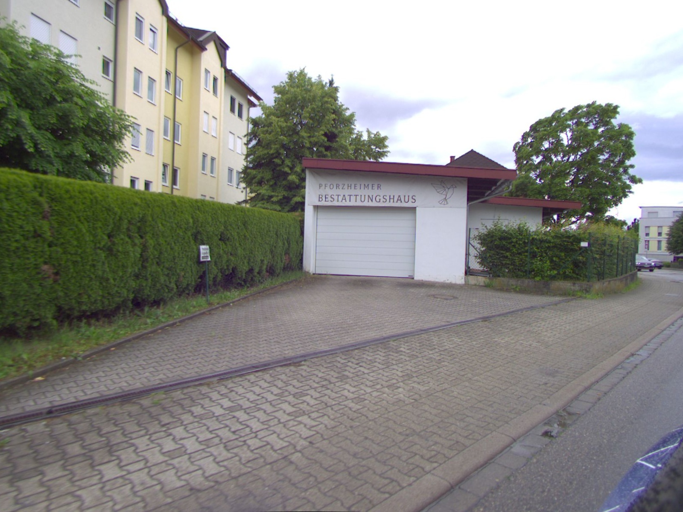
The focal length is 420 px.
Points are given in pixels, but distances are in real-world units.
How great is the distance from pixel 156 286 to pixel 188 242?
47.0 inches

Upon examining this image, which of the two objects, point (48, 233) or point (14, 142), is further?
point (14, 142)

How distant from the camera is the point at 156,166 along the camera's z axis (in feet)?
76.9

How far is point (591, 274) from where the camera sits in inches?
559

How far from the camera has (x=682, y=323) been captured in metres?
9.92

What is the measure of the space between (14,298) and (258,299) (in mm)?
5253

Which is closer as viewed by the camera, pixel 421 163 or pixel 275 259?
pixel 275 259

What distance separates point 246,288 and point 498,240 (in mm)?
9857

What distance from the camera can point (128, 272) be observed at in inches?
237

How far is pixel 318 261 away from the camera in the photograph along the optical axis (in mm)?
15916

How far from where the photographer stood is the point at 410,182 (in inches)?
592

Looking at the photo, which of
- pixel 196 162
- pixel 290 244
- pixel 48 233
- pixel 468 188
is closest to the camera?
pixel 48 233

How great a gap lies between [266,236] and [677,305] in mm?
12069

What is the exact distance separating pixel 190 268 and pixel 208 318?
134 cm

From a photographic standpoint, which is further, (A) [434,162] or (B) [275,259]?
(A) [434,162]

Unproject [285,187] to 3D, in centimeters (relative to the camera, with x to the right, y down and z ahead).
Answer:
(-330, -385, 2463)

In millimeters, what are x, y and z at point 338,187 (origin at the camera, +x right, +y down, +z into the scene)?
(-143, -2388, 15431)

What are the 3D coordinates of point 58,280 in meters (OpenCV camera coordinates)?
(-3.36, 0.28, 4.80)

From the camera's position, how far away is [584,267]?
48.0ft

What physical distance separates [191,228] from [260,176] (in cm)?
1727

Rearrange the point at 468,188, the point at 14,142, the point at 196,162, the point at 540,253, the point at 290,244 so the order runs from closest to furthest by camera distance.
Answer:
the point at 14,142, the point at 290,244, the point at 540,253, the point at 468,188, the point at 196,162

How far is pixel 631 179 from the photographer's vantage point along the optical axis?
98.5 feet

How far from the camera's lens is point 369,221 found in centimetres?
1557
